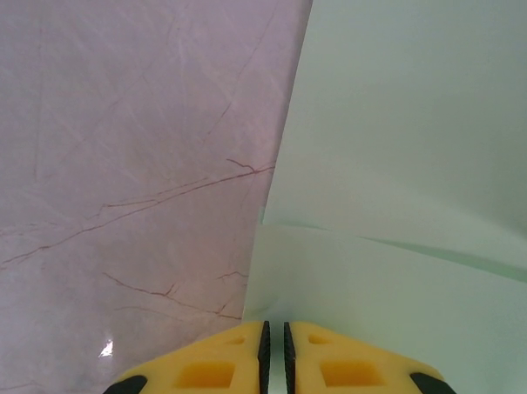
Is the green paper located at [475, 323] less than 5 inches from the gripper's fingertips? (yes/no)
yes
